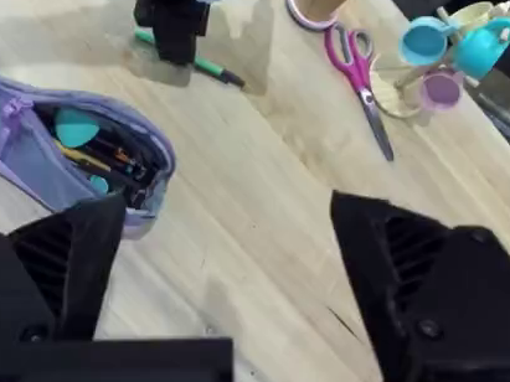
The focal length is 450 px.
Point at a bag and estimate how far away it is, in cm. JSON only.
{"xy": [3, 113], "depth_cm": 38.4}
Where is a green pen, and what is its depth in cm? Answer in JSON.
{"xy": [204, 65], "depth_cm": 54.5}
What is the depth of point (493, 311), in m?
0.11
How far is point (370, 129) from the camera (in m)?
0.63
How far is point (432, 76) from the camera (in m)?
0.60
